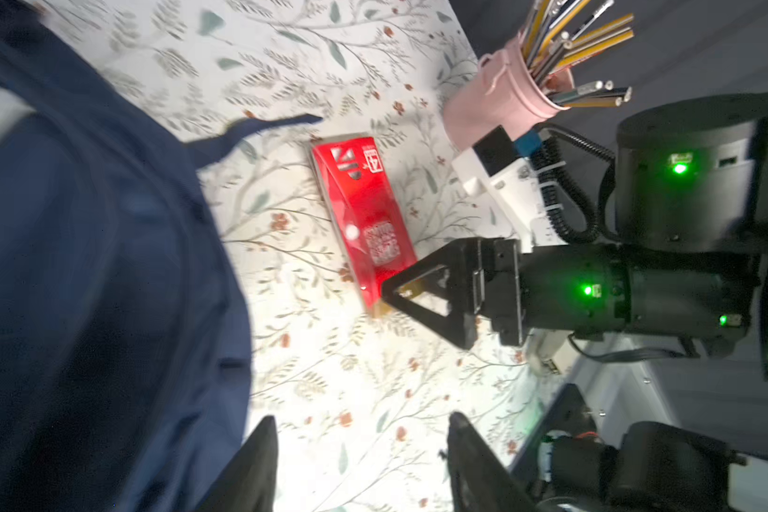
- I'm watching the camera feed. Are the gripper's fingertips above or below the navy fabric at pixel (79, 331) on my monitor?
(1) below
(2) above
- (1) below
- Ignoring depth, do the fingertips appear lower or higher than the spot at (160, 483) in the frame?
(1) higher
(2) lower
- (1) higher
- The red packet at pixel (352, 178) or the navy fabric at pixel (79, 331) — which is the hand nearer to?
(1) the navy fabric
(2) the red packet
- (1) the navy fabric
